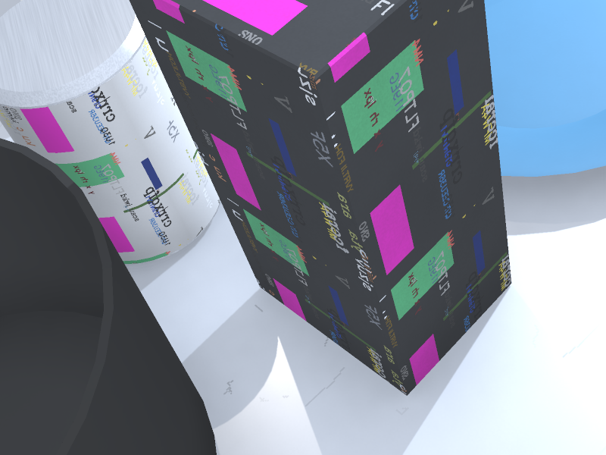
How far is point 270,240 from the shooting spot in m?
0.353

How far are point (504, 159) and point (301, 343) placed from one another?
11.8 cm

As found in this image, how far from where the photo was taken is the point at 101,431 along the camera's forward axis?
0.261 m

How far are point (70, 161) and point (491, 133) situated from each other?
16.8 cm

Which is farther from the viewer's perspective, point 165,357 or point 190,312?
point 190,312

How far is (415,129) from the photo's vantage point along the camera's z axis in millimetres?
280

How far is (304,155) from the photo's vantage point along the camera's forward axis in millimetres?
274

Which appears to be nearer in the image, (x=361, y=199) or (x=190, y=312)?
(x=361, y=199)

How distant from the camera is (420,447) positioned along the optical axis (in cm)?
34.9

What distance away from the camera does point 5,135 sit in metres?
0.516

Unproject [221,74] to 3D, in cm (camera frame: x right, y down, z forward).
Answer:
(-2.4, -4.5, 27.9)

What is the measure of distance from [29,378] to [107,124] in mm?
119

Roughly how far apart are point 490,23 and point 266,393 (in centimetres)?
22.6

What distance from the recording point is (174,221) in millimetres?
418

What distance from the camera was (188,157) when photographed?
0.409 m

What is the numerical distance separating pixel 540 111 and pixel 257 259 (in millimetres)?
152

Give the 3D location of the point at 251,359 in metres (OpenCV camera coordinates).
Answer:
(-0.021, 0.054, 0.390)

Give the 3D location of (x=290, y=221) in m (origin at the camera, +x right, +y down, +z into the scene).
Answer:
(-0.004, -0.002, 0.323)

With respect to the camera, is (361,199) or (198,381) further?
(198,381)

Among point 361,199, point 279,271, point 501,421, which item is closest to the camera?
point 361,199

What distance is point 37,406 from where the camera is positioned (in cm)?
39.4

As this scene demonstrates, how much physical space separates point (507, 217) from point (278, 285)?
0.340 feet

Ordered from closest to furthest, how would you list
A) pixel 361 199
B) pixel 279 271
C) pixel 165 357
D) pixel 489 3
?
1. pixel 361 199
2. pixel 165 357
3. pixel 279 271
4. pixel 489 3
